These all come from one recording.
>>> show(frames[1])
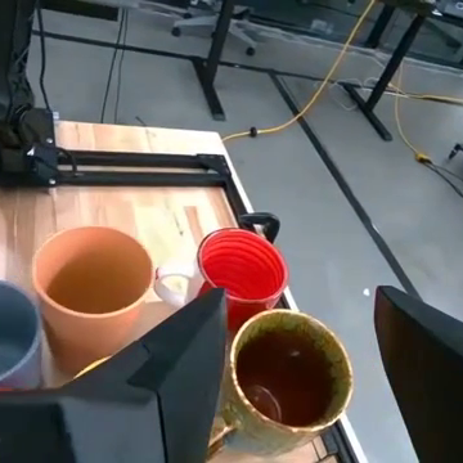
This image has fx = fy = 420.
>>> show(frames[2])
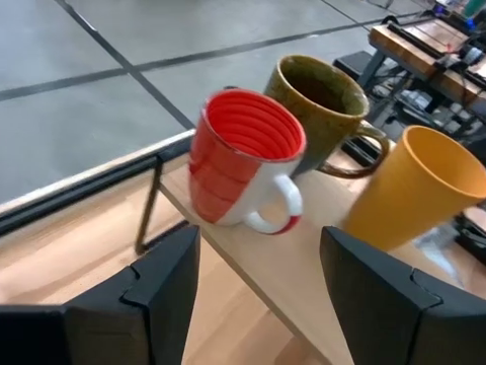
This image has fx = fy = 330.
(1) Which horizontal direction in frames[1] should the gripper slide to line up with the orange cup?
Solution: Left
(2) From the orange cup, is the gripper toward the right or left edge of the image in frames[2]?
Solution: Left
